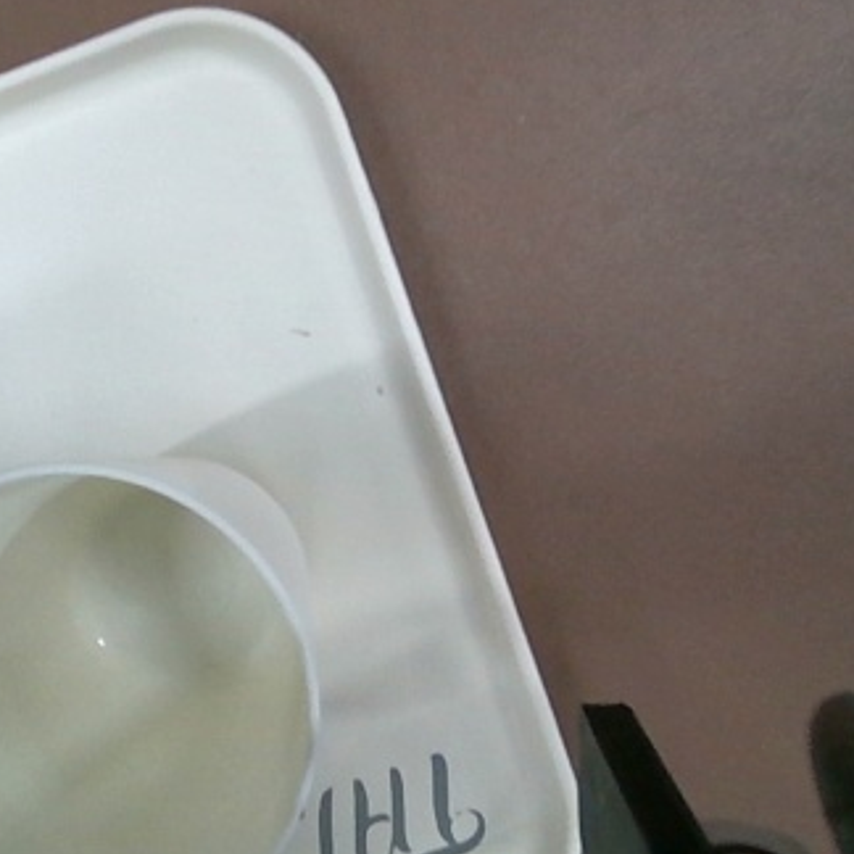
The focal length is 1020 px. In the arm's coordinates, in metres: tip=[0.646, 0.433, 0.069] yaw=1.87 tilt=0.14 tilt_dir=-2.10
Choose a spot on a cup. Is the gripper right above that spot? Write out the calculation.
Cup: at (106, 610)
Going straight down, the gripper lands at: (322, 607)
Error right in the image ≈ -0.049 m
Error up in the image ≈ 0.000 m
Image right, in the arm's axes = (cos(yaw), sin(yaw)) = (cos(1.87), sin(1.87)) = (-0.295, 0.956)
Image up, in the arm's axes = (-sin(yaw), cos(yaw)) = (-0.956, -0.295)
Move = error right × image right + error up × image up = -0.049 × (-0.295, 0.956) + 0.000 × (-0.956, -0.295) = (0.014, -0.047) m
New position = tip + move = (0.646, 0.433) + (0.014, -0.047) = (0.660, 0.386) m
Length of the move = √(0.014² + (-0.047)²) = 0.049 m
Lined up (within 0.02 m)? 0.049 ≥ 0.02, so no
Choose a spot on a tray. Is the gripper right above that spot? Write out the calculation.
Tray: at (106, 254)
Going straight down, the gripper lands at: (322, 607)
Error right in the image ≈ -0.049 m
Error up in the image ≈ 0.081 m
Image right, in the arm's axes = (cos(yaw), sin(yaw)) = (cos(1.87), sin(1.87)) = (-0.295, 0.956)
Image up, in the arm's axes = (-sin(yaw), cos(yaw)) = (-0.956, -0.295)
Move = error right × image right + error up × image up = -0.049 × (-0.295, 0.956) + 0.081 × (-0.956, -0.295) = (-0.063, -0.071) m
New position = tip + move = (0.646, 0.433) + (-0.063, -0.071) = (0.583, 0.362) m
Length of the move = √((-0.063)² + (-0.071)²) = 0.095 m
Lined up (within 0.02 m)? 0.095 ≥ 0.02, so no
